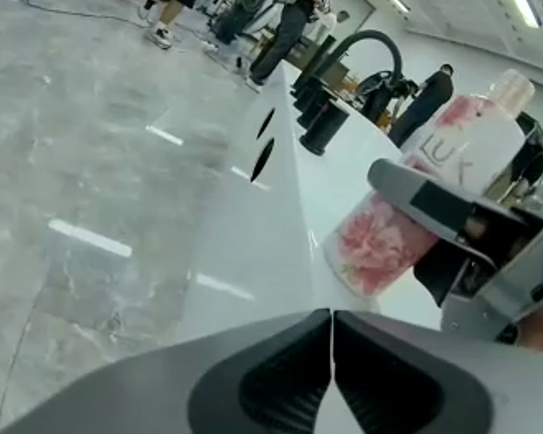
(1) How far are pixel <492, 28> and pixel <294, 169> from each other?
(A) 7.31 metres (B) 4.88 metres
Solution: (B)
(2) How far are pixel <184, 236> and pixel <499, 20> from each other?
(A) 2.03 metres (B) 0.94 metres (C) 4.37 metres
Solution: (C)
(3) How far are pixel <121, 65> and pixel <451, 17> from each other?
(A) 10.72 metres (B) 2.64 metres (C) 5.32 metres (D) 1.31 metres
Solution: (C)
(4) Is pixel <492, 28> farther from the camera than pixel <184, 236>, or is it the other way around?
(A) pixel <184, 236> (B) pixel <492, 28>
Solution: (B)
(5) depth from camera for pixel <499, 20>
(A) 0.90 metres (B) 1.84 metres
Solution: (B)
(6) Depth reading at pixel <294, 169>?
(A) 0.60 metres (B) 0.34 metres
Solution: (B)
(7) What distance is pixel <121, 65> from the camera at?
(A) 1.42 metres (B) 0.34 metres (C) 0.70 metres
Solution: (A)
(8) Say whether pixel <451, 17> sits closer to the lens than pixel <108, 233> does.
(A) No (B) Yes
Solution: (A)
